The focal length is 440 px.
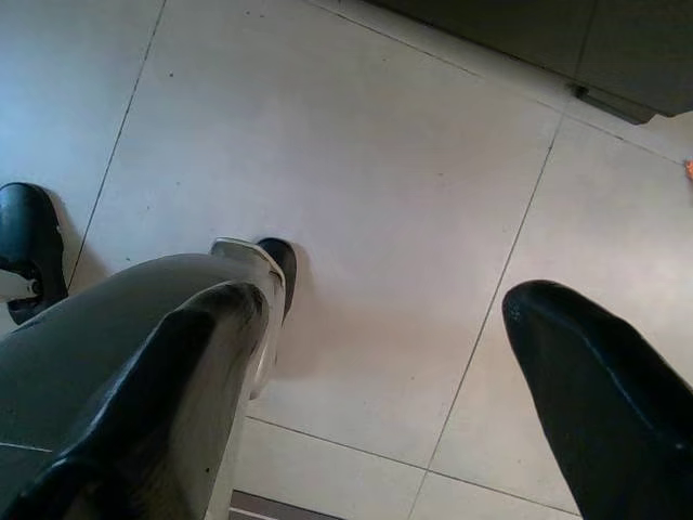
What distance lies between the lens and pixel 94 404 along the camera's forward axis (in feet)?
0.20

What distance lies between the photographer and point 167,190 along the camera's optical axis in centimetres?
58.6

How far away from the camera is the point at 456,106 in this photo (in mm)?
594

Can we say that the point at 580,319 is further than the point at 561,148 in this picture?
No

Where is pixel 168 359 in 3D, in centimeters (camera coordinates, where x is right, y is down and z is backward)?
(-2.7, 1.6, -6.6)

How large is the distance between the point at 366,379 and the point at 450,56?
46.6 cm

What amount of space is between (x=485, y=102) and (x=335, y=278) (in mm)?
319

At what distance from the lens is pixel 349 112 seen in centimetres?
58.3

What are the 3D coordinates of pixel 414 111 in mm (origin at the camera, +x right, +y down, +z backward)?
(93, -190, -590)

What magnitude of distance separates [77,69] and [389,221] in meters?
0.45

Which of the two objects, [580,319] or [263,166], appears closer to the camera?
[580,319]

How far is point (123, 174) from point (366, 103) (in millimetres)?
337

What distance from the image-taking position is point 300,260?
611 mm

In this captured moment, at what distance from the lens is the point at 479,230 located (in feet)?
2.04

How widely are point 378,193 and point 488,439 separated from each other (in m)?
0.42

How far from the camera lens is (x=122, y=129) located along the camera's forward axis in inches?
22.52

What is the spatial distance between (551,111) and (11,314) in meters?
0.78

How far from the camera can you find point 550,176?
2.038ft

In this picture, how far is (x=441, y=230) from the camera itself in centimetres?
61.8

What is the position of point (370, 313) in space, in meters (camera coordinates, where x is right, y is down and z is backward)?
(0.037, 0.089, -0.626)
